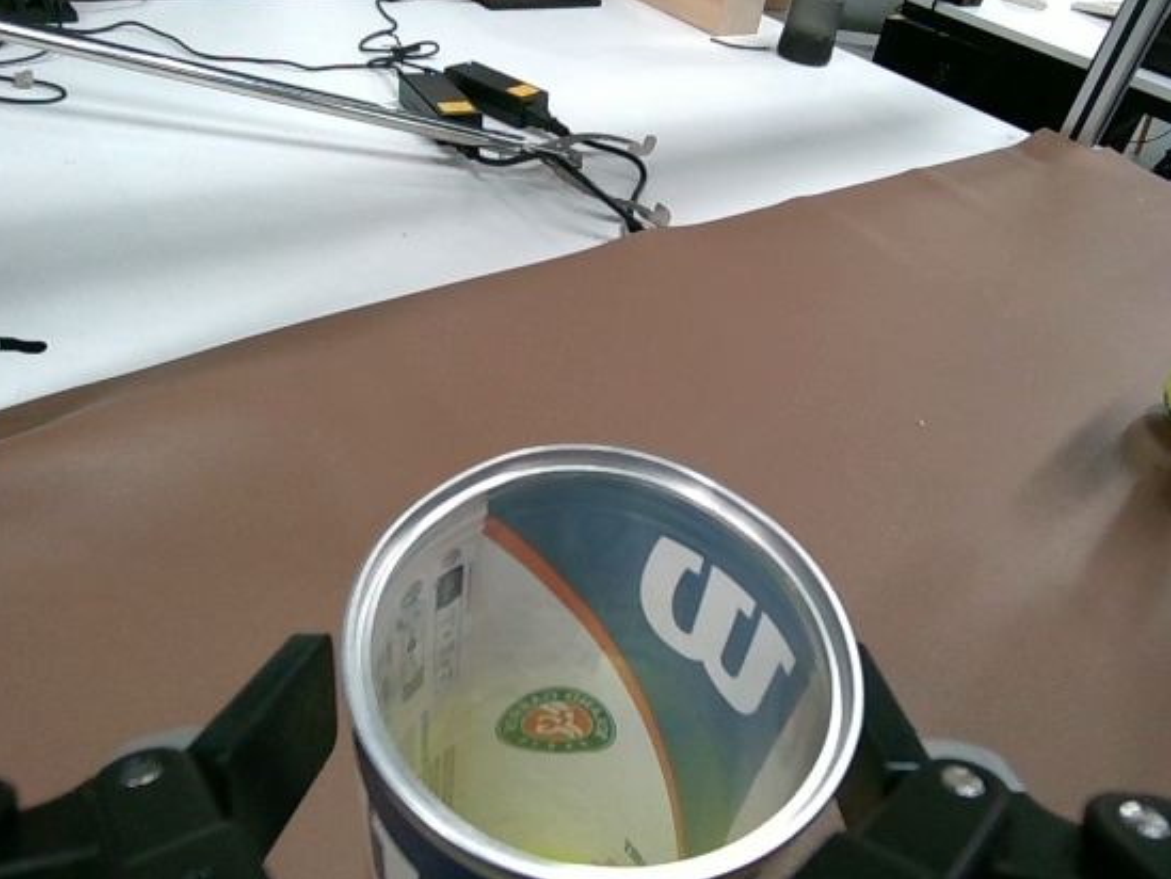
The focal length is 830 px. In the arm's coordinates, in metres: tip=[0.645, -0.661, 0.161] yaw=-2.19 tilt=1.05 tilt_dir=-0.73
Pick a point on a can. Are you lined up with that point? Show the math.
Can: pixel (602, 668)
Going straight down, the gripper lands at: (567, 744)
Offset right in the image ≈ 0.005 m
Offset up in the image ≈ 0.008 m
Image right, in the arm's axes = (cos(yaw), sin(yaw)) = (cos(-2.19), sin(-2.19)) = (-0.580, -0.814)
Image up, in the arm's axes = (-sin(yaw), cos(yaw)) = (0.814, -0.580)
Move = offset right * image right + offset up * image up = 0.005 * (-0.580, -0.814) + 0.008 * (0.814, -0.580) = (0.004, -0.009) m
Goal = tip + move = (0.645, -0.661) + (0.004, -0.009) = (0.649, -0.670) m
Length of the move = sqrt(0.004^2 + (-0.009)^2) = 0.010 m
Lined up (within 0.02 m)? 0.010 < 0.02, so yes
